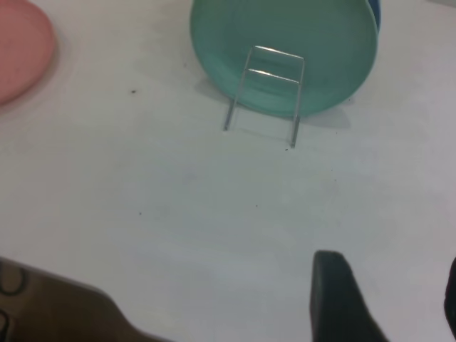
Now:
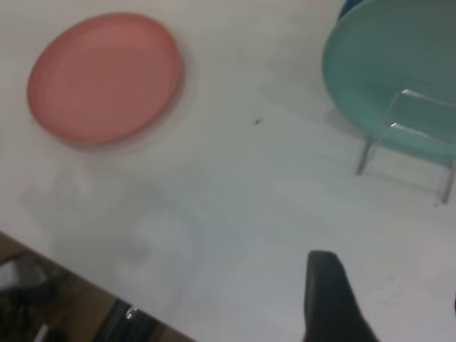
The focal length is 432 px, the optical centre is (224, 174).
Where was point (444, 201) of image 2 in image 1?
[293, 146]
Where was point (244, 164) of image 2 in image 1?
[124, 126]
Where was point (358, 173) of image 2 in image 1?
[224, 129]
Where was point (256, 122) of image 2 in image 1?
[131, 92]
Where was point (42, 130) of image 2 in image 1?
out of view
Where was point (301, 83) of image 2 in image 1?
[172, 60]
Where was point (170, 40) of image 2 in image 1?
[44, 21]
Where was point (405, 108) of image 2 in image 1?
[258, 74]
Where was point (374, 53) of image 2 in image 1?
[231, 24]
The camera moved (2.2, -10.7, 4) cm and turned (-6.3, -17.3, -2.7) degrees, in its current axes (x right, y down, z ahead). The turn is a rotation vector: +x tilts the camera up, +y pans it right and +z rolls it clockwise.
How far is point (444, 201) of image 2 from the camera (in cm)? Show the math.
Same point in image 1: (293, 146)
Lens distortion: small
Corrected for the turn = (293, 146) rotated by (6.3, 17.3, 2.7) degrees = (443, 99)
Shift in y = 99 - 201 = -102 px
Pixels from centre = 99 - 174 = -75 px
Depth = (focal length * move down - pixels from centre * move ahead) / shift = (432 * (-10.7) - (-75) * 4) / (-102) = (-4622.4 - (-300)) / (-102) = -4322.4 / (-102) = 42.4 cm
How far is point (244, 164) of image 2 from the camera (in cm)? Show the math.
Same point in image 1: (124, 126)
Lens distortion: small
Corrected for the turn = (124, 126) rotated by (6.3, 17.3, 2.7) degrees = (259, 77)
Shift in y = 77 - 164 = -87 px
Pixels from centre = 77 - 174 = -97 px
Depth = (focal length * move down - pixels from centre * move ahead) / shift = (432 * (-10.7) - (-97) * 4) / (-87) = (-4622.4 - (-388)) / (-87) = -4234.4 / (-87) = 48.7 cm
